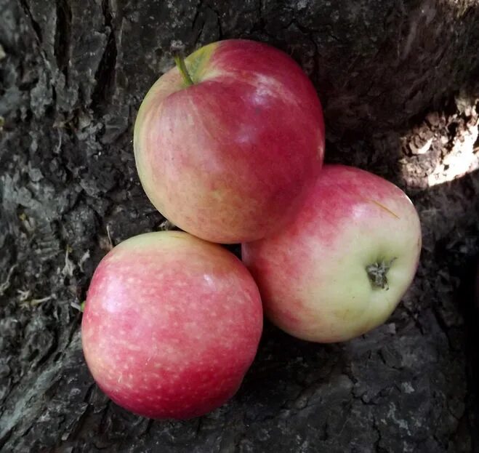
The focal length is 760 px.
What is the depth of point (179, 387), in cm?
26.2
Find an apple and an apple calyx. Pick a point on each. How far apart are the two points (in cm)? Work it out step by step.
Apple: at (230, 141), depth ≈ 24.7 cm
Apple calyx: at (379, 273), depth ≈ 27.6 cm
Offset in the image plane ≈ 7.0 cm
Depth offset = 27.6 − 24.7 = 2.9 cm
Straight-line distance = √(offset in the image plane² + depth offset²) = √(7.0² + 2.9²) = 7.6 cm
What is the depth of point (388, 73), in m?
0.285
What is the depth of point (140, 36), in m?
0.283
